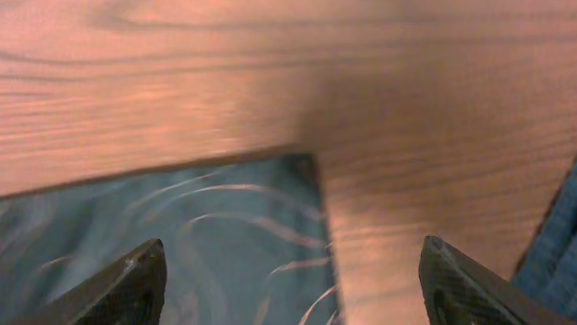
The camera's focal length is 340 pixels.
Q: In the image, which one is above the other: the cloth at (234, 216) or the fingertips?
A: the cloth at (234, 216)
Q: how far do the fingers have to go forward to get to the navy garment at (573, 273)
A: 5.6 centimeters
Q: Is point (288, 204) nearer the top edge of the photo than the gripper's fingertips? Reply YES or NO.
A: YES
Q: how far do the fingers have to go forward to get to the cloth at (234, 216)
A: 8.9 centimeters
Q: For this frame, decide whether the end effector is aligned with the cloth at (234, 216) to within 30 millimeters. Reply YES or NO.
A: NO
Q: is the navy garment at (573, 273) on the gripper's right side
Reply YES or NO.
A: YES
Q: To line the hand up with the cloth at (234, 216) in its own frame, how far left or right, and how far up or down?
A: left 3.3 centimeters; down 5.0 centimeters
